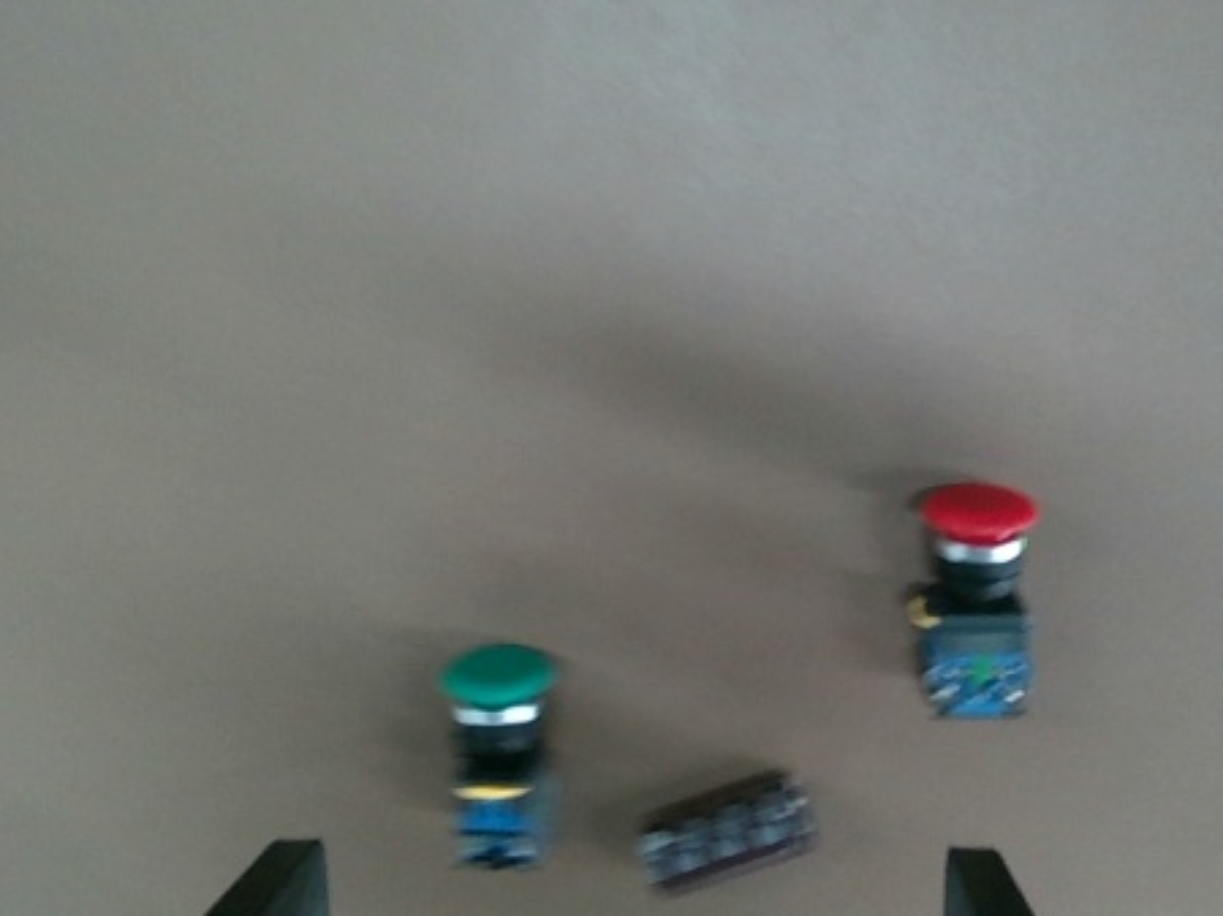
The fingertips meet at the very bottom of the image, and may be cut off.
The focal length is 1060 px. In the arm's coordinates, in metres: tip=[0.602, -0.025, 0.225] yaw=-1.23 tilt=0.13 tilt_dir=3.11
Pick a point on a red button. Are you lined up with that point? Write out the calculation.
Red button: at (966, 512)
Spot straight below the gripper: (709, 505)
Gap right in the picture ≈ 0.089 m
Gap up in the picture ≈ 0.003 m
Picture right, in the arm's axes = (cos(yaw), sin(yaw)) = (cos(-1.23), sin(-1.23)) = (0.334, -0.942)
Picture up, in the arm's axes = (-sin(yaw), cos(yaw)) = (0.942, 0.334)
Move = gap right · picture right + gap up · picture up = 0.089 · (0.334, -0.942) + 0.003 · (0.942, 0.334) = (0.033, -0.083) m
Goal = tip + move = (0.602, -0.025) + (0.033, -0.083) = (0.635, -0.108) m
Length of the move = √(0.033² + (-0.083)²) = 0.089 m
Lined up (within 0.02 m)? 0.089 ≥ 0.02, so no
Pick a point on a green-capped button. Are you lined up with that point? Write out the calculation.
Green-capped button: at (495, 675)
Spot straight below the gripper: (709, 505)
Gap right in the picture ≈ -0.078 m
Gap up in the picture ≈ -0.059 m
Picture right, in the arm's axes = (cos(yaw), sin(yaw)) = (cos(-1.23), sin(-1.23)) = (0.334, -0.942)
Picture up, in the arm's axes = (-sin(yaw), cos(yaw)) = (0.942, 0.334)
Move = gap right · picture right + gap up · picture up = -0.078 · (0.334, -0.942) + (-0.059) · (0.942, 0.334) = (-0.082, 0.054) m
Goal = tip + move = (0.602, -0.025) + (-0.082, 0.054) = (0.520, 0.029) m
Length of the move = √((-0.082)² + 0.054²) = 0.098 m
Lined up (within 0.02 m)? 0.098 ≥ 0.02, so no
